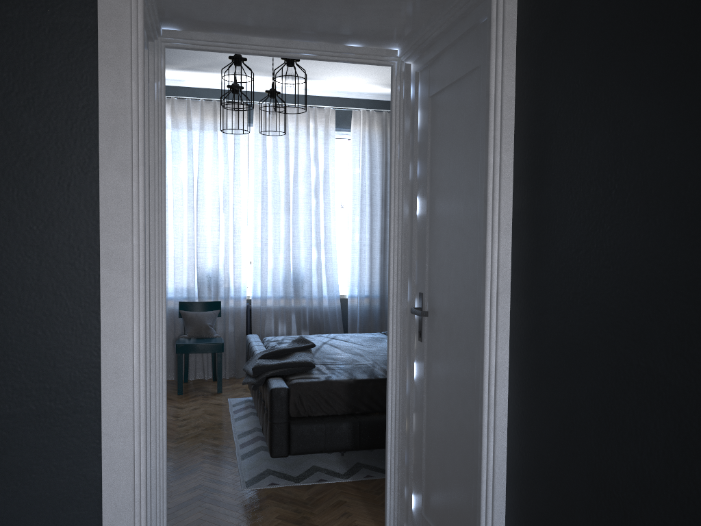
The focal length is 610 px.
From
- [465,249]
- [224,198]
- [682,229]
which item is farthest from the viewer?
[224,198]

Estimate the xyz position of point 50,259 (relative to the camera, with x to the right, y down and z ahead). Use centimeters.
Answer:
(-76, -3, 153)

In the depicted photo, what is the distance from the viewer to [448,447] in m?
2.34

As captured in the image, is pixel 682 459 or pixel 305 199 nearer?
pixel 682 459

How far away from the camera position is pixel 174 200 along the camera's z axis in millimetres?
5920

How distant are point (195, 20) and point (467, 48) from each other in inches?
41.0

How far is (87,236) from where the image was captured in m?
1.55

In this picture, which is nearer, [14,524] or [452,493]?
[14,524]

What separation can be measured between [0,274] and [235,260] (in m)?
4.58

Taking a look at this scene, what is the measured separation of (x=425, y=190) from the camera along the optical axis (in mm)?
2545

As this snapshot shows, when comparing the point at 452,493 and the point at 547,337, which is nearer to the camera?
the point at 547,337

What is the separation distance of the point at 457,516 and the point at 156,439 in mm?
1240

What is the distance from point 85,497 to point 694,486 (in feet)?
4.65

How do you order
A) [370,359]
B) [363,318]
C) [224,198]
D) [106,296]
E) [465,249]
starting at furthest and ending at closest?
1. [363,318]
2. [224,198]
3. [370,359]
4. [465,249]
5. [106,296]

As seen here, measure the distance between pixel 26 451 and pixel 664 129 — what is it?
65.2 inches

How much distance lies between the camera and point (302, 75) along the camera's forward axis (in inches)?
232

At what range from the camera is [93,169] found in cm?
155

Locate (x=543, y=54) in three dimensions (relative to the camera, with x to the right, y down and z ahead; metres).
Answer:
(0.52, -0.58, 1.62)

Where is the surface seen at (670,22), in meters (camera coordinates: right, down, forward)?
(0.62, -0.49, 1.18)

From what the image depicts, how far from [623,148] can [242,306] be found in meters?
5.17

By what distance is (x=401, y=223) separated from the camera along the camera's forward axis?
270 cm

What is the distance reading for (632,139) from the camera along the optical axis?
1286mm

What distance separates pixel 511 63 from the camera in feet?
5.79
